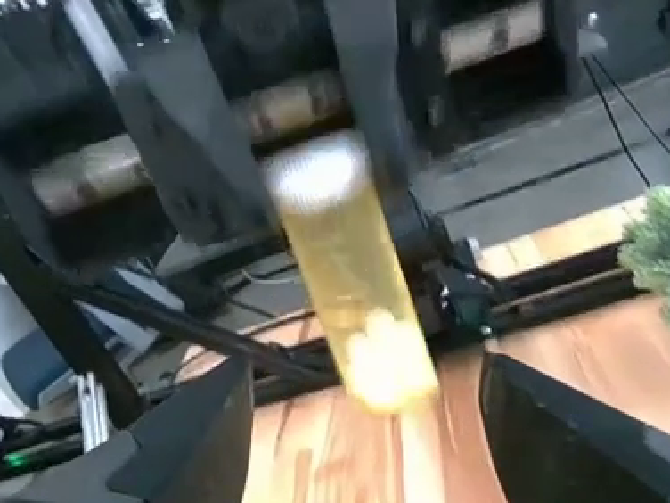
| the point at (225, 407) distance to camera | 8.1 cm |
| the point at (574, 428) z-depth | 7.3 cm |
| depth of the point at (624, 382) | 45.7 cm |
| estimated depth of the point at (606, 243) | 60.1 cm |
